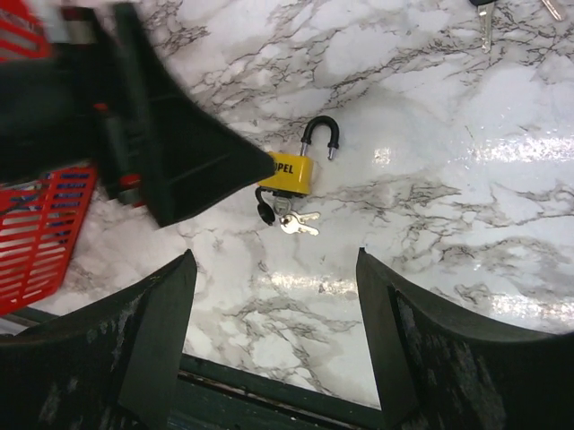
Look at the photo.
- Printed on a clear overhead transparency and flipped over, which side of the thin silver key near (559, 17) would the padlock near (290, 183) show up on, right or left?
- Right
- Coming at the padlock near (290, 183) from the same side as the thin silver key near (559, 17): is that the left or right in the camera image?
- Right
